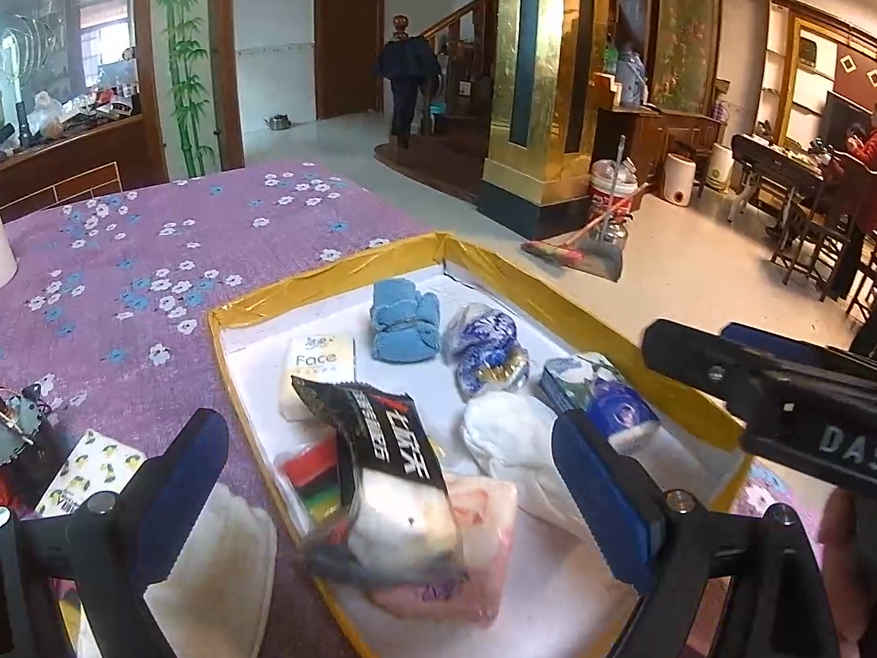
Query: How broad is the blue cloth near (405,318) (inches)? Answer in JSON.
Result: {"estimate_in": 1.9}
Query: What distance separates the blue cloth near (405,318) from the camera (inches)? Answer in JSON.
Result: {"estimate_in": 11.5}
